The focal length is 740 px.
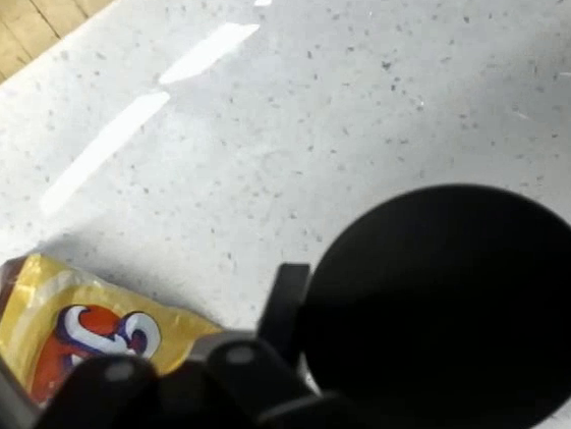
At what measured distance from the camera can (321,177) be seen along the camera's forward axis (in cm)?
32.0

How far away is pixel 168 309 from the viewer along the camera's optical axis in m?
0.335

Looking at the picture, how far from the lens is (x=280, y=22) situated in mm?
297

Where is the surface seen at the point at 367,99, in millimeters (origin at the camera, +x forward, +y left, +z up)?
(306, -34, 48)

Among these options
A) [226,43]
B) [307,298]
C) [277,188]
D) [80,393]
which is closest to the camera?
[80,393]

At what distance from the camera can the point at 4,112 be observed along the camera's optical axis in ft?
1.041

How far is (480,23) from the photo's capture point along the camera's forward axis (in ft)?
0.962

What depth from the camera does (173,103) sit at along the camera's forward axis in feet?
1.021

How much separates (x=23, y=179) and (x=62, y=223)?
0.025m

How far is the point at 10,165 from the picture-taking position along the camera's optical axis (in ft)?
1.070

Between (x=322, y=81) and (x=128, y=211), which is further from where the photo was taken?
(x=128, y=211)

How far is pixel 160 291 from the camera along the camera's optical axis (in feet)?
1.132

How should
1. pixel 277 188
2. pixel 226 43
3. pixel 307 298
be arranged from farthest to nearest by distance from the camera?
pixel 277 188 > pixel 226 43 > pixel 307 298

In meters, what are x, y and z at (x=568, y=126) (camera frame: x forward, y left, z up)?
(0.307, -0.117, 0.036)

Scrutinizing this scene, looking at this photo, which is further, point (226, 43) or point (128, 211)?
point (128, 211)

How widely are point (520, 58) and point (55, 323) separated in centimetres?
21.7

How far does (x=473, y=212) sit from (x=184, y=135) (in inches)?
7.65

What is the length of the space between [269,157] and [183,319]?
0.084 meters

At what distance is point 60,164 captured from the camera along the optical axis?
324 mm

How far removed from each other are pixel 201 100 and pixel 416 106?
90 millimetres

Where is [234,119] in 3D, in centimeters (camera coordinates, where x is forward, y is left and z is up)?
(31.2, 2.1, 4.0)

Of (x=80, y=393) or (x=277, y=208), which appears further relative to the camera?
(x=277, y=208)

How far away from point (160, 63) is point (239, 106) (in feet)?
0.120
